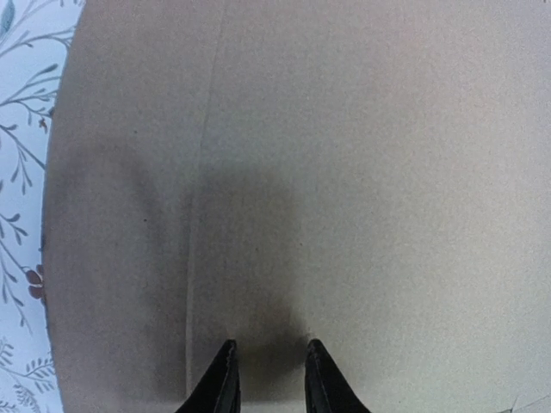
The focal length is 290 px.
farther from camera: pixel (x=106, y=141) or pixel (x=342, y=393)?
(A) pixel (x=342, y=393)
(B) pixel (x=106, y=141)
(B)
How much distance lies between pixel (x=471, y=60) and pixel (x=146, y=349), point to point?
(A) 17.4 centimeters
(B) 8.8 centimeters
(A)
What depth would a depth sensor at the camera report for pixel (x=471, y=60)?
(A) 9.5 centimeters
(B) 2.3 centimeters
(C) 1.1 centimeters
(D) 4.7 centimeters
(A)
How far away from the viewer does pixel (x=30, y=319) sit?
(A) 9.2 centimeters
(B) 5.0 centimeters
(A)
